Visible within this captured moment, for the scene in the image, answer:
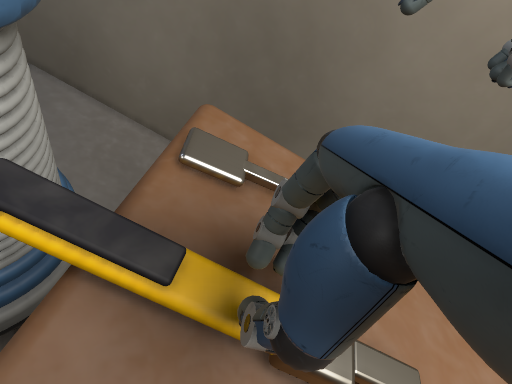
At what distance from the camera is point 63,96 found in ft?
4.560

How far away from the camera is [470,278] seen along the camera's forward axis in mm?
73

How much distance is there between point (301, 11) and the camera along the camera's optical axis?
1.030 meters

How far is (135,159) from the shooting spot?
1361 millimetres

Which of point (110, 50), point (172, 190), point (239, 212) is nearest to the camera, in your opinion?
point (172, 190)

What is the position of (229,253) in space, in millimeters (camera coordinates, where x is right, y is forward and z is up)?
(-29, 326, -68)

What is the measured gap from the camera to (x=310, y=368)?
144 millimetres

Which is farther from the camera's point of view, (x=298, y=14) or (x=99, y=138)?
(x=99, y=138)

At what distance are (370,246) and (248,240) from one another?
0.818 ft

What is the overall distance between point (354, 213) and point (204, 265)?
7.53 inches

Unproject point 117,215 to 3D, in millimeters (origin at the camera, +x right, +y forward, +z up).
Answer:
(-119, 255, -20)

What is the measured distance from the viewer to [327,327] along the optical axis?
0.414 ft

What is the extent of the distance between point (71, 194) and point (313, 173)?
0.199 metres

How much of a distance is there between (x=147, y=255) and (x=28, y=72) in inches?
21.02

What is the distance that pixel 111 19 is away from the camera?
1194 mm

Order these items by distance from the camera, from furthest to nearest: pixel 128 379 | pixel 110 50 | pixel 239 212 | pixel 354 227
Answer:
pixel 110 50, pixel 239 212, pixel 128 379, pixel 354 227

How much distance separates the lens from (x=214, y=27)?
44.39 inches

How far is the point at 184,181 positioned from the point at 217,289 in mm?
145

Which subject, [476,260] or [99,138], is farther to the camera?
[99,138]

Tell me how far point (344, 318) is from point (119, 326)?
0.194 metres

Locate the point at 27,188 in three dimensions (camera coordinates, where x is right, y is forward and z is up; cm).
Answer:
(-18.0, 23.4, 0.3)

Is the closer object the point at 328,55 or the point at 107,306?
the point at 107,306

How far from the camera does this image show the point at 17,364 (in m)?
0.197
